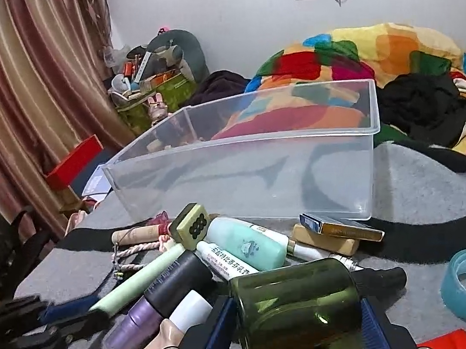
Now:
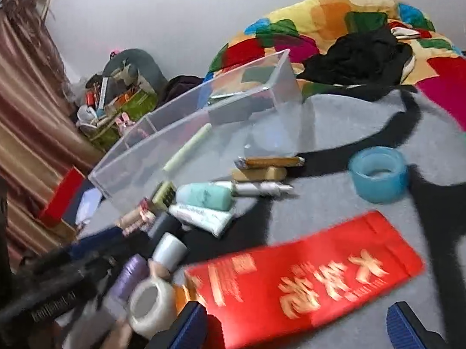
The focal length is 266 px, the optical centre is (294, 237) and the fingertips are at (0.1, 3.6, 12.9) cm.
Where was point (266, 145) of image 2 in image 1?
[335, 197]
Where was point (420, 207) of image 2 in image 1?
out of view
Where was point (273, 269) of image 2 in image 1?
out of view
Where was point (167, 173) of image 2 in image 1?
[196, 184]
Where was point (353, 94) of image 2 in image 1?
[436, 157]
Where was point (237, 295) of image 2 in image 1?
out of view
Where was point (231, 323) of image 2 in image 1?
out of view
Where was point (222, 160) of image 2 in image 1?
[272, 194]
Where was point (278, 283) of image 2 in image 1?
out of view
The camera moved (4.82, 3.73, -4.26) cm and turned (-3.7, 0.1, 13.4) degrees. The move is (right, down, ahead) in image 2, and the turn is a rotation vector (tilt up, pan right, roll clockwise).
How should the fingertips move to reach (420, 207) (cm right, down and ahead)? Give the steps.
Match in image 1: out of view, so can't triangulate
Depth by eye ≈ 15.1 cm
Right of the camera ≈ 7.8 cm
Down from the camera ≈ -1.8 cm
From the fingertips = (right, down, depth) - fingertips = (7.8, -1.8, 15.1) - (0.1, 3.6, 12.9) = (7.7, -5.4, 2.2) cm
Would closing now pinch that exact spot? no
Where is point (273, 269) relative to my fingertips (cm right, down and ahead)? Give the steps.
Match in image 1: out of view, so can't triangulate
Depth by eye ≈ 14.0 cm
Right of the camera = (x - centre x) * depth / focal length = (273 - 294) * 14.0 / 266 = -1.1 cm
Down from the camera = (y - centre y) * depth / focal length = (269 - 237) * 14.0 / 266 = 1.7 cm
From the fingertips = (right, down, depth) - fingertips = (-1.1, 1.7, 14.0) - (0.1, 3.6, 12.9) = (-1.2, -1.9, 1.1) cm
Would closing now pinch that exact spot? no
